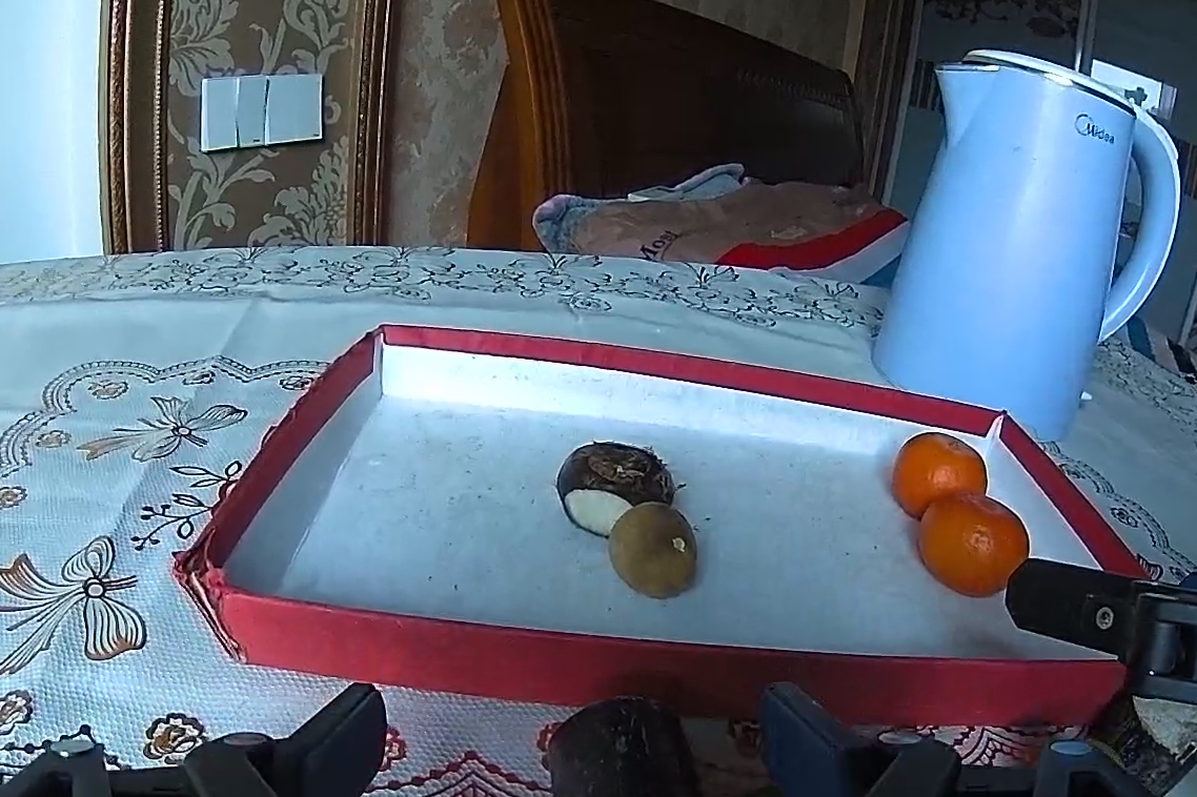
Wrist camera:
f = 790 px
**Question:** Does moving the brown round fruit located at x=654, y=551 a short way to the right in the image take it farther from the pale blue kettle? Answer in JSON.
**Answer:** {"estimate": "no"}

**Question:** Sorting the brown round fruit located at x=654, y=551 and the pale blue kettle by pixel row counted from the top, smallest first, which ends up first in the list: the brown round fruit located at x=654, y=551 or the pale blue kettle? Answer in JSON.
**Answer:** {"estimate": "the pale blue kettle"}

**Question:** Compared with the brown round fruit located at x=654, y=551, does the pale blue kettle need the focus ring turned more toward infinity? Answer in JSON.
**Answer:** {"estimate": "yes"}

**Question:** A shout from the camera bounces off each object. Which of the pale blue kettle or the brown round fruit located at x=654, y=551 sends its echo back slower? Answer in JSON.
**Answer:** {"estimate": "the pale blue kettle"}

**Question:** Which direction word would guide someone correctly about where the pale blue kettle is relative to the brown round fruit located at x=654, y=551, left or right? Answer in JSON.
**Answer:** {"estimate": "right"}

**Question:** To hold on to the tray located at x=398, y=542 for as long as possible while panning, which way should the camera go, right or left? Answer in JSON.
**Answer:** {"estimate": "left"}

